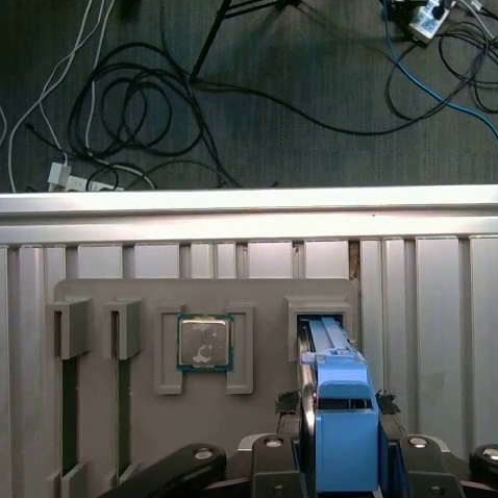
Is the square processor chip located at <205, 342> more than 0.08 metres wide, edge to edge? Answer in JSON. Answer: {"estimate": false}
From the camera's point of view, is the disk located at <344, 425> or the grey fixture located at <256, 301> farther away? Answer in JSON. Answer: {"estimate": "grey fixture"}
